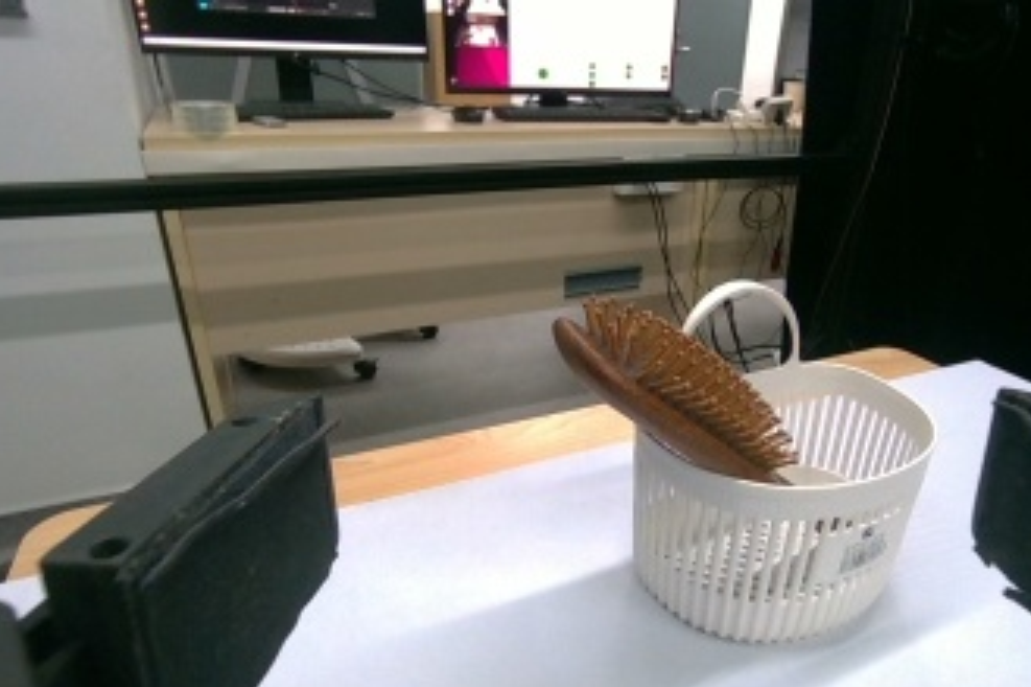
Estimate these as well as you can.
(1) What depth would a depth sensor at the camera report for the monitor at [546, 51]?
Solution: 1.693 metres
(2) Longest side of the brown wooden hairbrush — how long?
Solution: 0.108 metres
